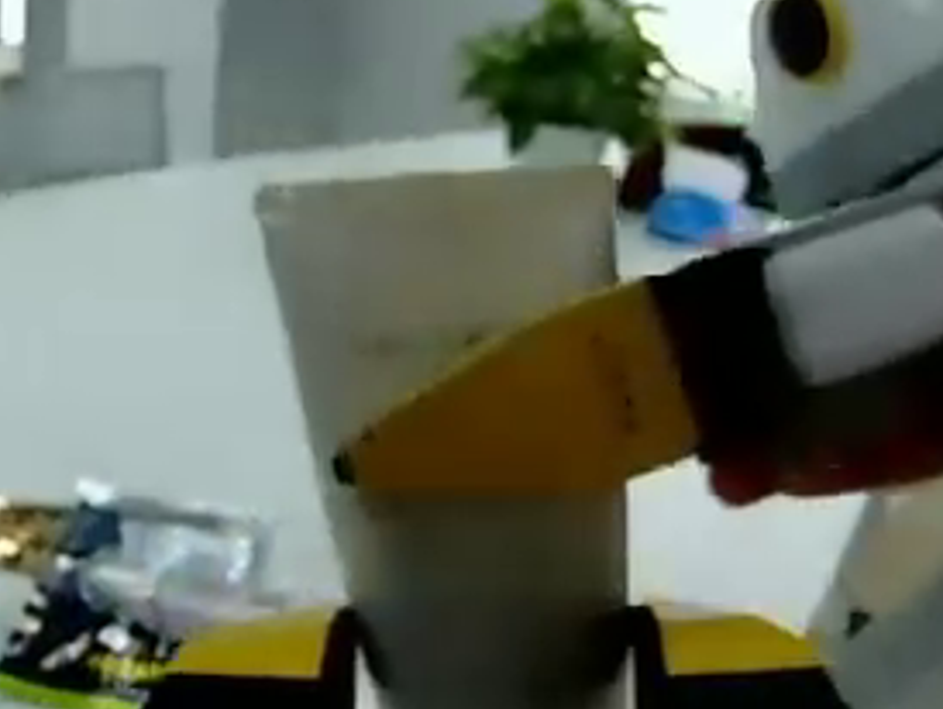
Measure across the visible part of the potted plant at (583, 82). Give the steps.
True size ≈ 26.2 cm
Opposite edges: (524, 21), (641, 143)
Size in the image = √((641 - 524)² + (143 - 21)²) = 169 px
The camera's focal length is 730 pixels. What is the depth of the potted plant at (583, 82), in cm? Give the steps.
Distance from the camera = focal length × true size / size in the image = 730 × 26.2 / 169 = 113.2 cm
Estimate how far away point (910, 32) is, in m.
0.128
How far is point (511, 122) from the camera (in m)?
1.067
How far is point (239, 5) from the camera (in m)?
3.401
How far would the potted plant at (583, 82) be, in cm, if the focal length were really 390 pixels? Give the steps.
Distance from the camera = focal length × true size / size in the image = 390 × 26.2 / 169 = 60.5 cm
